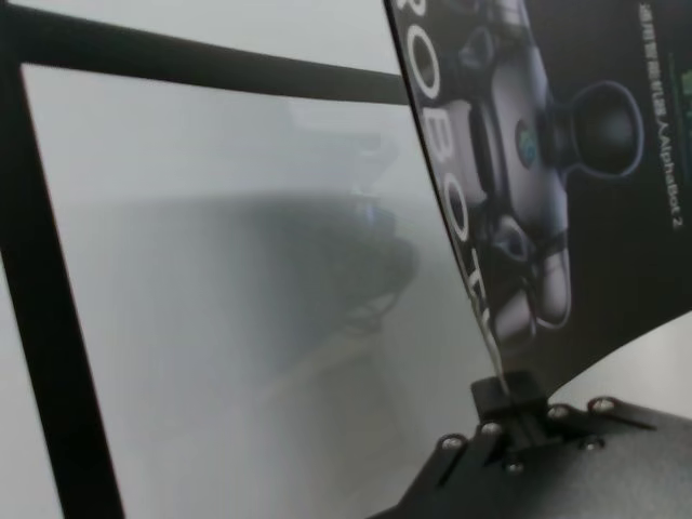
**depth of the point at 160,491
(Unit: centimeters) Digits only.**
24.4

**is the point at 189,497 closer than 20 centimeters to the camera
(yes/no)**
no

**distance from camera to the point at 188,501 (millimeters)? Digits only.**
252

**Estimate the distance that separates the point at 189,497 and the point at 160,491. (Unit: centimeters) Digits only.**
1.4

